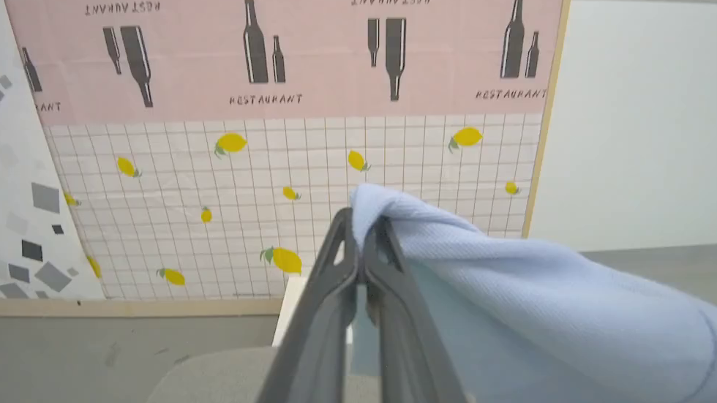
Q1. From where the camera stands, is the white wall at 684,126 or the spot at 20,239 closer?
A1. the spot at 20,239

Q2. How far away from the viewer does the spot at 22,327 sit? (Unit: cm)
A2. 106.5 cm

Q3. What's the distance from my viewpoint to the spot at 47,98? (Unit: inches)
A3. 31.7 in

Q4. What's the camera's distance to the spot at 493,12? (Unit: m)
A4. 0.788 m

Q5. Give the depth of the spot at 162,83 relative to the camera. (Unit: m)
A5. 0.807 m

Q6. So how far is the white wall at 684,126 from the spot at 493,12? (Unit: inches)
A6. 32.3 in

